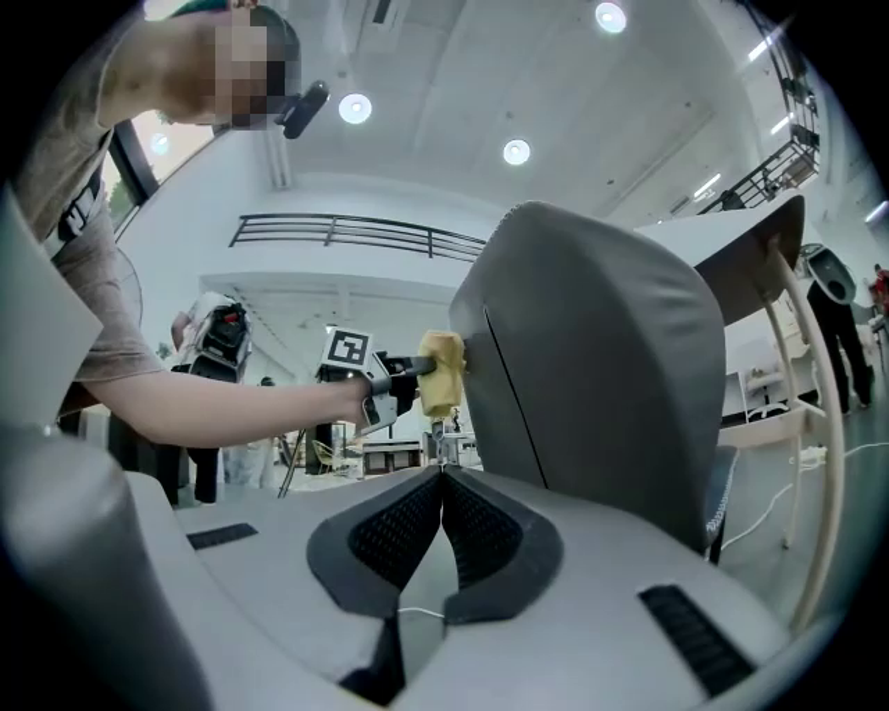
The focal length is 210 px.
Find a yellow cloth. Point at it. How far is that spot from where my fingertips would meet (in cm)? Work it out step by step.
Where the fingertips would meet: pixel (431, 458), depth ≈ 10.7 cm
Yellow cloth: pixel (443, 377), depth ≈ 39.3 cm
Ahead = object depth − fingertip depth = 39.3 − 10.7 = 28.6 cm
Right of the fingertips ≈ 0.6 cm
Down from the fingertips ≈ -2.1 cm
Distance = √(ahead² + right² + down²) = √(28.6² + 0.6² + (-2.1)²) = 28.7 cm
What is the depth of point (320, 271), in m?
2.202
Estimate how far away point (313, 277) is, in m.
2.245
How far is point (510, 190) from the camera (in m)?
4.242
